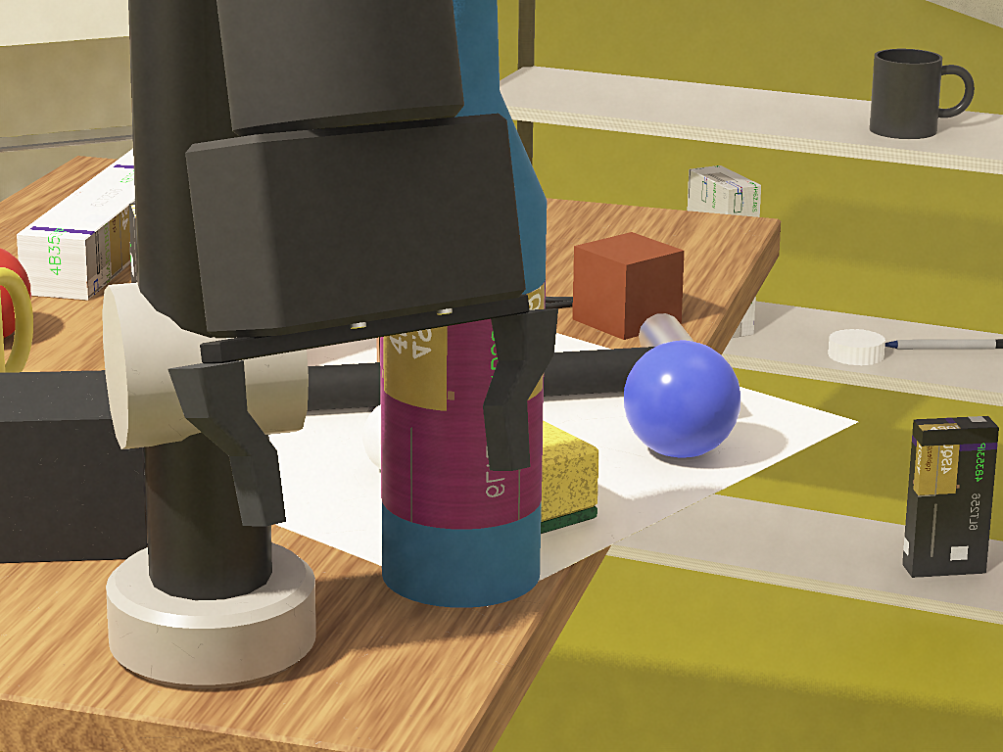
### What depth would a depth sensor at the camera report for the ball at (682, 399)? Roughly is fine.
around 1.3 m

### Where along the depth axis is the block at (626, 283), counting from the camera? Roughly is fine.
around 1.5 m

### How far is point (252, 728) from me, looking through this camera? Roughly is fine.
around 1.0 m

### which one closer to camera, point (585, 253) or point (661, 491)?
point (661, 491)

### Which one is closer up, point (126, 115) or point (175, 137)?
point (175, 137)

